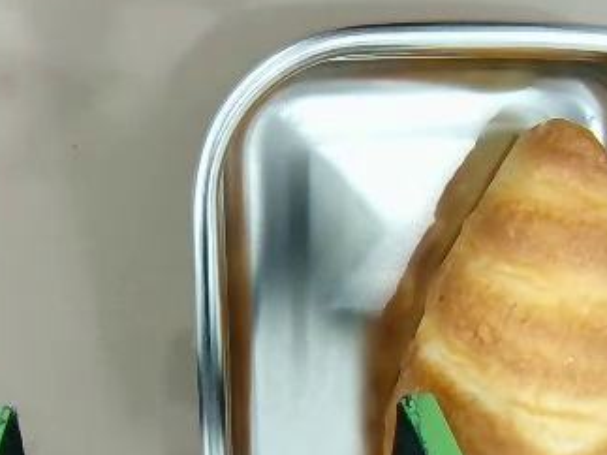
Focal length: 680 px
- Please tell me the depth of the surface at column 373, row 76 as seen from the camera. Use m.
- About 0.161 meters.
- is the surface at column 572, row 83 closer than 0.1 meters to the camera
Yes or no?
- No.
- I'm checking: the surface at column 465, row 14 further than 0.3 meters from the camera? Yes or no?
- No.
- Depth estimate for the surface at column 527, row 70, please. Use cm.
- About 16.5 centimeters.
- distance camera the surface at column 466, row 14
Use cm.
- About 16.0 centimeters.
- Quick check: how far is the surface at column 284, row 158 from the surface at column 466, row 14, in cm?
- About 5.8 centimeters.
